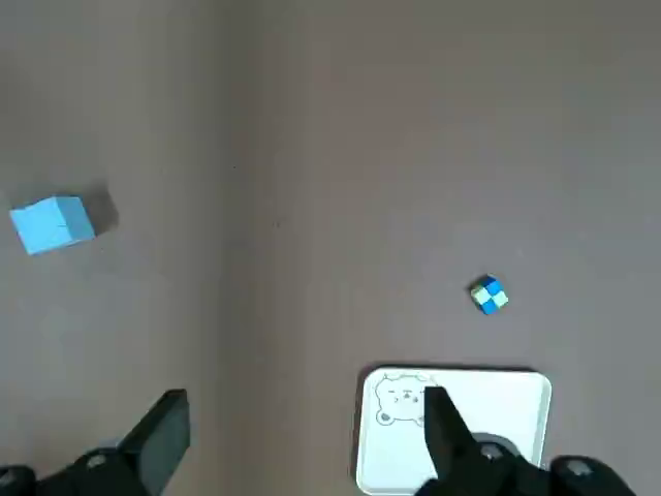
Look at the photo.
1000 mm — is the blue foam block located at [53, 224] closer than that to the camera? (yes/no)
Yes.
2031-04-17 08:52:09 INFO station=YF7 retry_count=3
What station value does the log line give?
YF7
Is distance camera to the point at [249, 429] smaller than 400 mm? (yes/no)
No.
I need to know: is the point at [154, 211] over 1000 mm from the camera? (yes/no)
No.
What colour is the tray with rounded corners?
White
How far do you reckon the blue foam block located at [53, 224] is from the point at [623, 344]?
864 mm.
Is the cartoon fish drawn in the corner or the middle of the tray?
It's a bear, in the corner
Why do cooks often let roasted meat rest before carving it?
Resting helps the meat keep more of its juices when it is cut.
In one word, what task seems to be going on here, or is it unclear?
Unclear
